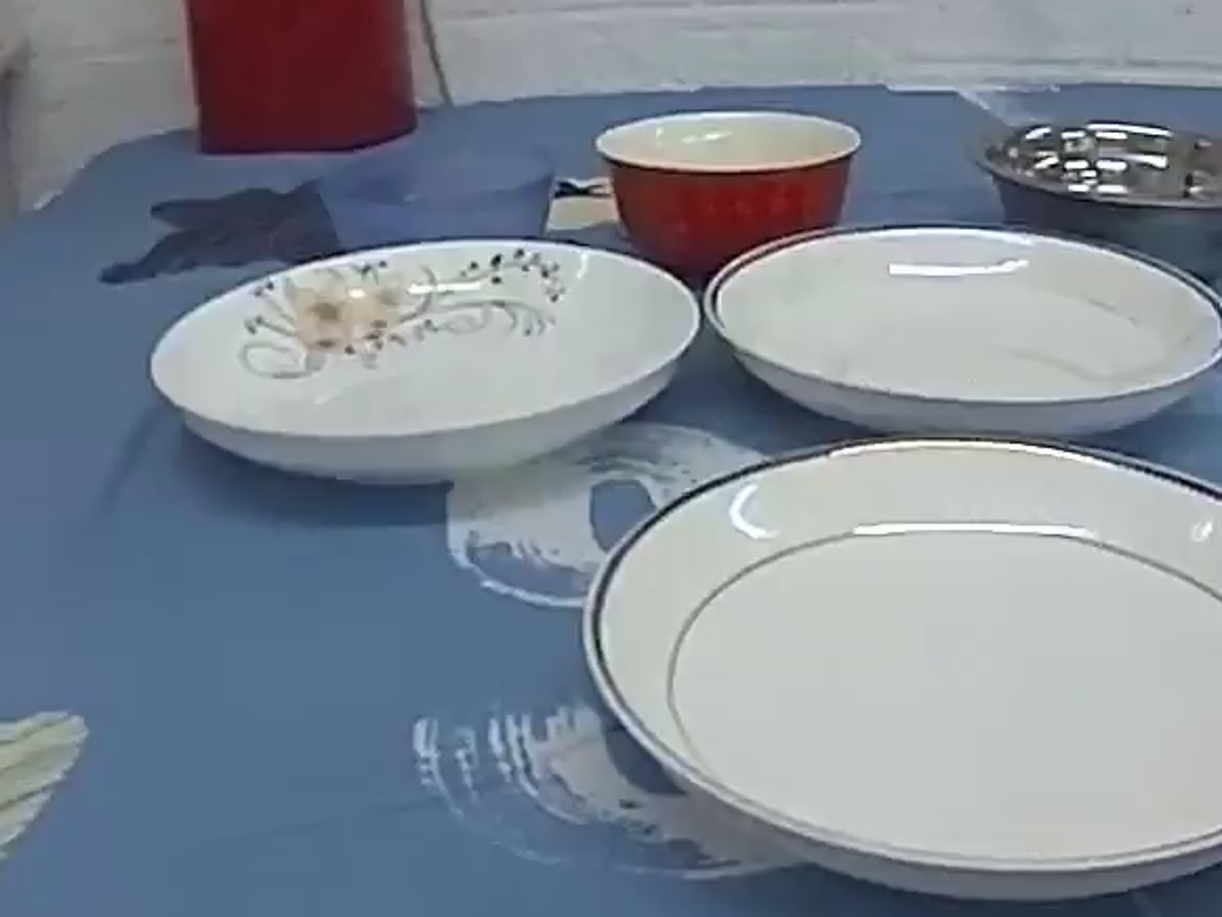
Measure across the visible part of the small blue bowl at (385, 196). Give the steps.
Actual size ≈ 12.1 cm
Edges: (323, 204), (554, 188)
Size in the image = sqrt((554 - 323)^2 + (204 - 188)^2) = 232 px
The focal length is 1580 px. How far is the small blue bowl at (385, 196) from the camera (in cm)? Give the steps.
Depth = focal length * actual size / size in the image = 1580 * 12.1 / 232 = 82.4 cm
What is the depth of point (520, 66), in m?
1.017
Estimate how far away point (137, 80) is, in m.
1.007
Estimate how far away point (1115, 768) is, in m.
0.323
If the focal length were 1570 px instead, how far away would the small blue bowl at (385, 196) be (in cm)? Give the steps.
Depth = focal length * actual size / size in the image = 1570 * 12.1 / 232 = 81.9 cm
